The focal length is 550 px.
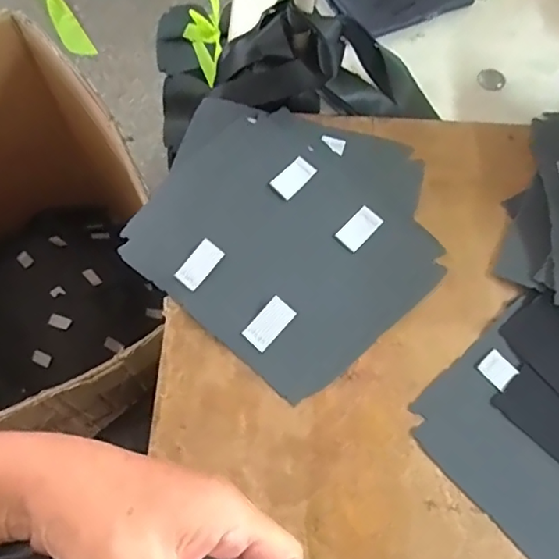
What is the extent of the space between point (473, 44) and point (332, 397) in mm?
372

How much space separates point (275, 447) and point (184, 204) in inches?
7.64

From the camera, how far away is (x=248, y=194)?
425 millimetres

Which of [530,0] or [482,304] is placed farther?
[530,0]

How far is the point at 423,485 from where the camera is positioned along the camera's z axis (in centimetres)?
35.7

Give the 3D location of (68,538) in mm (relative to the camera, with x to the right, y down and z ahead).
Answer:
(-75, 92, 194)

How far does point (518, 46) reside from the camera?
524 mm

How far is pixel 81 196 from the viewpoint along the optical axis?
3.733 feet

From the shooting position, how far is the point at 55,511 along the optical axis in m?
0.197

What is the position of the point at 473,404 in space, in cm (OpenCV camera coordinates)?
(13.5, 8.7, 38.1)

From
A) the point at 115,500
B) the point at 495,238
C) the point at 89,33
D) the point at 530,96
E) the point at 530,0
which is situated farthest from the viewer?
the point at 89,33

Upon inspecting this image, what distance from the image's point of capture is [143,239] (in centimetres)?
42.3

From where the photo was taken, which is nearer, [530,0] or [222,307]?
[222,307]

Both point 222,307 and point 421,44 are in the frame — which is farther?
point 421,44

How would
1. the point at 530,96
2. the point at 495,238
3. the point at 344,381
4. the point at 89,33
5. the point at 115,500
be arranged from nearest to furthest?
the point at 115,500, the point at 344,381, the point at 495,238, the point at 530,96, the point at 89,33

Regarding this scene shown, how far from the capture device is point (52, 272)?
1.043 m

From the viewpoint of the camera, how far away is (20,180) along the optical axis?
1.051 metres

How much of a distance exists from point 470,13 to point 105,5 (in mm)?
1443

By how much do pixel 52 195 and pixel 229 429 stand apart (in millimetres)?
893

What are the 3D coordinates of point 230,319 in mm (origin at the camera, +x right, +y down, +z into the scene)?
(-35, 29, 392)

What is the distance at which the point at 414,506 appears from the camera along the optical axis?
1.155 feet

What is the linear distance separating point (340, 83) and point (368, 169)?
10.6 centimetres

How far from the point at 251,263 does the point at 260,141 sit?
4.47 inches
